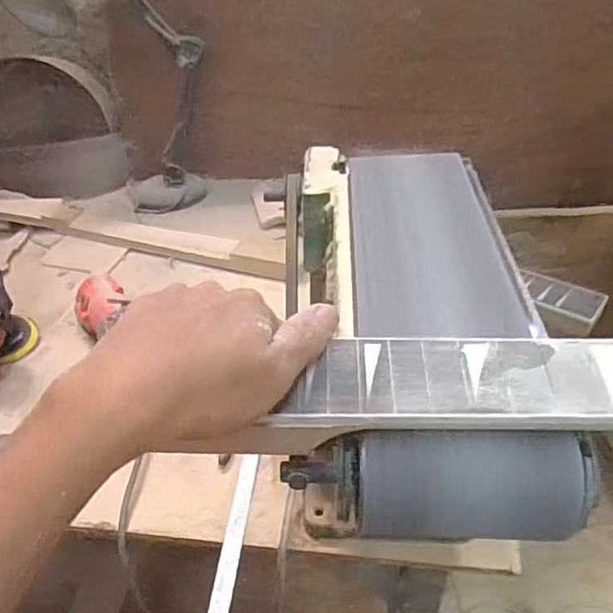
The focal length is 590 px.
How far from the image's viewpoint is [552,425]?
0.935 feet

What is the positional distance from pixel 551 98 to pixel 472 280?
89.2 cm

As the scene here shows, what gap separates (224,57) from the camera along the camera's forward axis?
112.6 cm

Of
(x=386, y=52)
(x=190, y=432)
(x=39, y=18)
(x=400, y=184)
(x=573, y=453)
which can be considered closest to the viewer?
(x=190, y=432)

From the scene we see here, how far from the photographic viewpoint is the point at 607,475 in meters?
1.385

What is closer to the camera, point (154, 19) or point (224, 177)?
point (154, 19)

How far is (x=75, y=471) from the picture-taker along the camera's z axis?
0.224 meters

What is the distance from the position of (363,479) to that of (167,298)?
0.134 metres

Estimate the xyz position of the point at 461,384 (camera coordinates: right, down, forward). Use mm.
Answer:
(75, 41, 298)

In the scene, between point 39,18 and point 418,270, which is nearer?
point 418,270

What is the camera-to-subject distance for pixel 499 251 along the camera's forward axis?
445 mm

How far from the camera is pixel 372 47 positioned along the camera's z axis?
1131 mm

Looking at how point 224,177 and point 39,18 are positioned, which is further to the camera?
point 224,177

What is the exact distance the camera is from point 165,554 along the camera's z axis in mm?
970

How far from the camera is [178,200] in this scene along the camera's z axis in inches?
45.73

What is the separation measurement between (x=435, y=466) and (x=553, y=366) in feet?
0.258

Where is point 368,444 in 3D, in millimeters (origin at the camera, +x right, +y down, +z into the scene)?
(30, 70, 291)

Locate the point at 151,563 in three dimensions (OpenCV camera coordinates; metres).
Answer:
(-0.276, 0.458, 0.965)

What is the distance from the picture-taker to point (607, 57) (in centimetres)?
112.9

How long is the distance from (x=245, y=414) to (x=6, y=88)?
4.214 feet

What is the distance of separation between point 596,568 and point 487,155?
886 millimetres

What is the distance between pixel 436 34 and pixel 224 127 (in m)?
0.396

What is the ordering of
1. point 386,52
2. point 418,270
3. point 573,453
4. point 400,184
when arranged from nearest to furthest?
1. point 573,453
2. point 418,270
3. point 400,184
4. point 386,52
